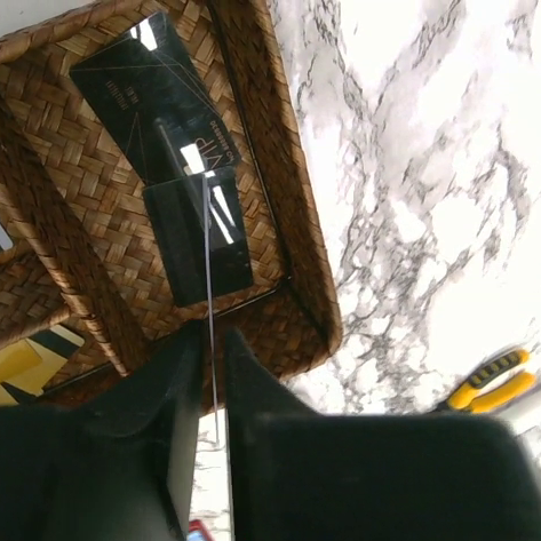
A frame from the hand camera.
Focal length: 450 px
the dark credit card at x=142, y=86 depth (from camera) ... 21.8 cm
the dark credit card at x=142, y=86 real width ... 5.3 cm
